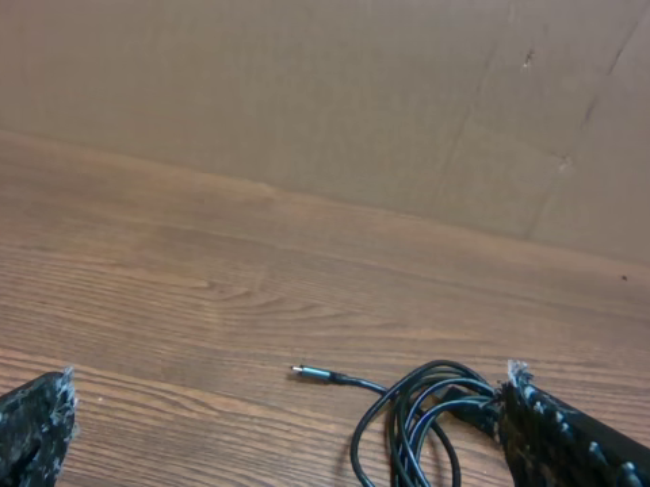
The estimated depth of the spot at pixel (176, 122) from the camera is 0.583 m.
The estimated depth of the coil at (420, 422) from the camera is 0.292 m.
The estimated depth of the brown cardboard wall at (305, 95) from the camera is 0.564 m.
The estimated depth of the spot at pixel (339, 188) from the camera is 0.622 m.
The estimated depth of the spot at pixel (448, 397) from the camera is 0.321 m.
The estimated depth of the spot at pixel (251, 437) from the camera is 0.271 m.
